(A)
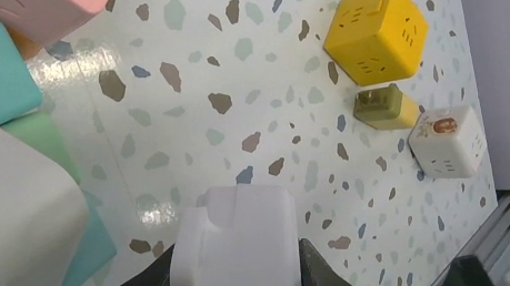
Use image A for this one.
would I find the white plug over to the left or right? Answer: Left.
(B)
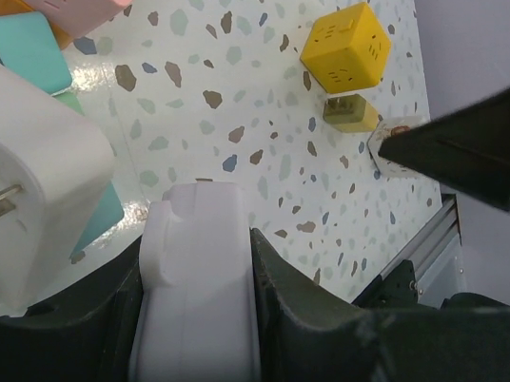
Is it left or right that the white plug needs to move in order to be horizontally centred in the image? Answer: Right.
